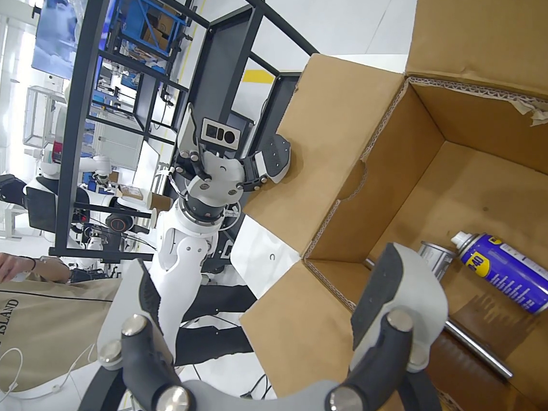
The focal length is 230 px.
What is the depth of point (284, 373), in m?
0.25
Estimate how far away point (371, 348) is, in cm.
7.2
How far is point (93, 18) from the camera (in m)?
0.42
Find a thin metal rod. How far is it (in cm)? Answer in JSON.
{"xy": [475, 348], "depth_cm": 26.8}
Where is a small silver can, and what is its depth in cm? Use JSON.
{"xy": [434, 257], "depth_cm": 29.1}
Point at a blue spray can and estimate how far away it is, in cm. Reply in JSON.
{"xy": [508, 272], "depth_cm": 23.3}
